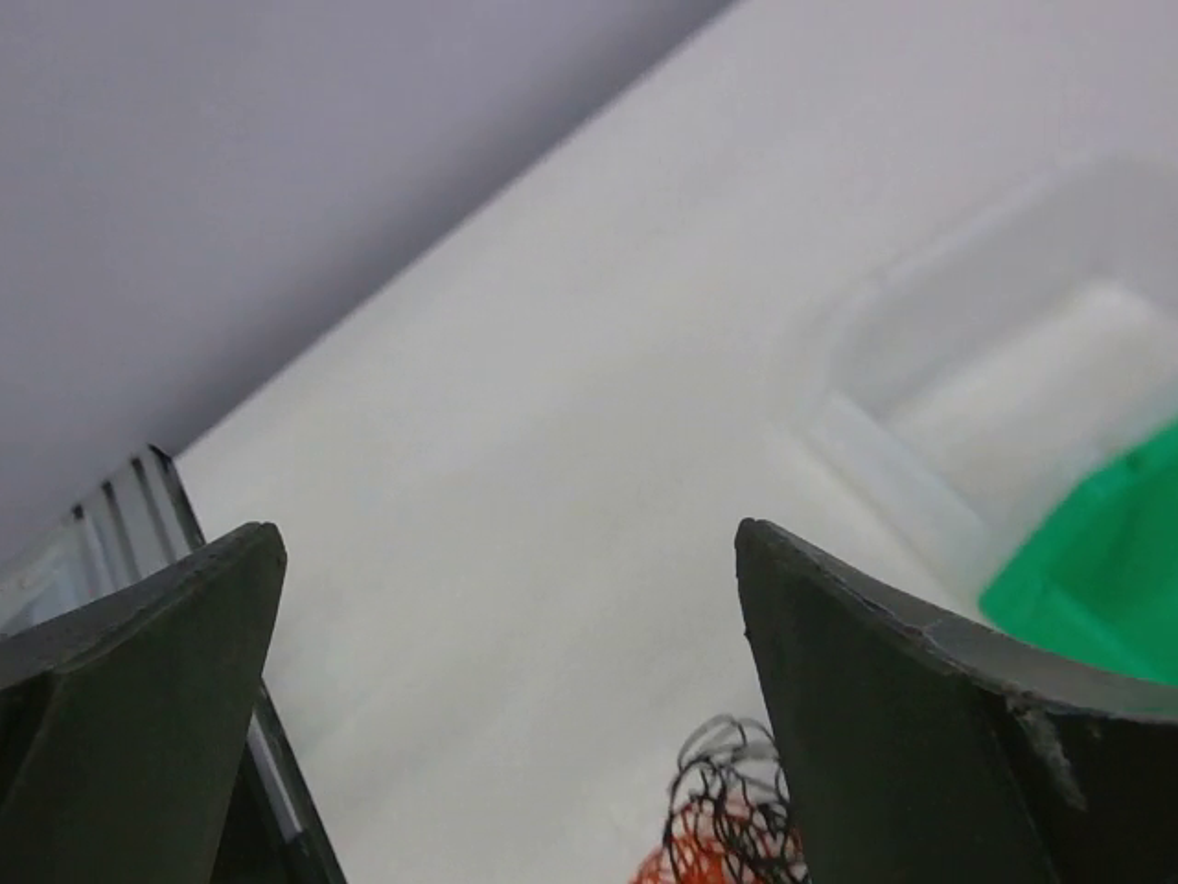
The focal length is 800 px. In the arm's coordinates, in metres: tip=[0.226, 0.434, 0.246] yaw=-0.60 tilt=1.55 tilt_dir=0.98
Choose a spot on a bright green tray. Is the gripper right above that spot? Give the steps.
Bright green tray: at (1147, 584)
Where the gripper would land: (735, 812)
Gap right in the image ≈ 0.171 m
Gap up in the image ≈ 0.066 m
Image right, in the arm's axes = (cos(yaw), sin(yaw)) = (cos(-0.60), sin(-0.60)) = (0.825, -0.565)
Image up, in the arm's axes = (-sin(yaw), cos(yaw)) = (0.565, 0.825)
Move = gap right × image right + gap up × image up = 0.171 × (0.825, -0.565) + 0.066 × (0.565, 0.825) = (0.178, -0.042) m
New position = tip + move = (0.226, 0.434) + (0.178, -0.042) = (0.404, 0.392) m
Distance to move = √(0.178² + (-0.042)²) = 0.183 m
Lined up (within 0.02 m)? 0.183 ≥ 0.02, so no
